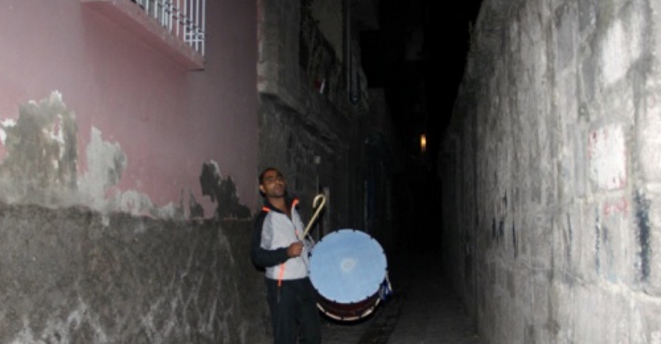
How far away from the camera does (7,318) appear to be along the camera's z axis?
3335 millimetres

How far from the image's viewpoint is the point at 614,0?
8.30ft

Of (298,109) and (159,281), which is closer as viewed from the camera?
(159,281)

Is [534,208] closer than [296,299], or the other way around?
[534,208]

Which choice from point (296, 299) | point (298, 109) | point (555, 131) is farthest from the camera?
point (298, 109)

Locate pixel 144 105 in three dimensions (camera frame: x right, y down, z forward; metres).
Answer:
(-1.33, -0.48, 4.94)

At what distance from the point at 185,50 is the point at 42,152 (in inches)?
74.1

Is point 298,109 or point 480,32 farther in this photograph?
point 298,109

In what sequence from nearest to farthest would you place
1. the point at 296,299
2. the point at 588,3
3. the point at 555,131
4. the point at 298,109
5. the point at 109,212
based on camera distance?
the point at 588,3 → the point at 555,131 → the point at 109,212 → the point at 296,299 → the point at 298,109

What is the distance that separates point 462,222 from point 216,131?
5.12 m

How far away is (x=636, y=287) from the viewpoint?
91.6 inches

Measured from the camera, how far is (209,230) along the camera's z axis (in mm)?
6100

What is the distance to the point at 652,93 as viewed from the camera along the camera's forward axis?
2.25 m

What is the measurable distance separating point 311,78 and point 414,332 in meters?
3.93

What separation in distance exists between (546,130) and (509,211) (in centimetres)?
162

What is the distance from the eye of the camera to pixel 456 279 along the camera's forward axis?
11.6 m

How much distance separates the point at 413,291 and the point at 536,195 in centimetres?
958

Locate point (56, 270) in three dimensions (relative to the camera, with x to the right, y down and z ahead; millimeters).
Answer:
(-1495, 538, 3770)

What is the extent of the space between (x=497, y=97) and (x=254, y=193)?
2.99 meters

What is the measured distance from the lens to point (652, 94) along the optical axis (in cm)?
225

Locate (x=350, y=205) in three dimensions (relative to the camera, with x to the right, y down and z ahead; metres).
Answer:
(0.46, 0.76, 15.39)

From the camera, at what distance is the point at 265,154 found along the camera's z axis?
7896 millimetres

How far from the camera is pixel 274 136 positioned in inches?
330
